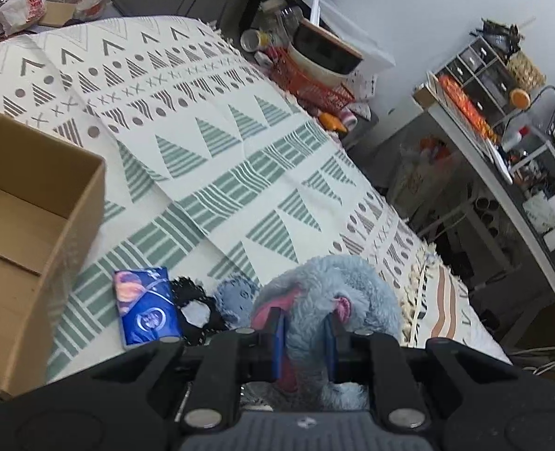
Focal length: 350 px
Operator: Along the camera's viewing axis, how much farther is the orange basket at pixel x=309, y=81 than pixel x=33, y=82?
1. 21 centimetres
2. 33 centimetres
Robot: 2
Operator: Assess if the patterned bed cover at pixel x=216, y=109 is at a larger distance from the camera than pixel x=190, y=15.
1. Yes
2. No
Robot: 2
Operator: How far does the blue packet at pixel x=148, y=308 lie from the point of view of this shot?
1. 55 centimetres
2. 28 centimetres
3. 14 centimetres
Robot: 2
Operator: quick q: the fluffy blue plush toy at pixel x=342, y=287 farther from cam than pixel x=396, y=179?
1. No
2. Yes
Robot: 1
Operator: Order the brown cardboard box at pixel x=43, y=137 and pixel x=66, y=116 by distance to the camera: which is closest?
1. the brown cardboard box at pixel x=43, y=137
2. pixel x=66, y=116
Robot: 1
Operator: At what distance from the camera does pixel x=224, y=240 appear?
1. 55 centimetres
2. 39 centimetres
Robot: 2
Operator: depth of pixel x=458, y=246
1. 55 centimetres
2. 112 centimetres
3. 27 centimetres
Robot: 2
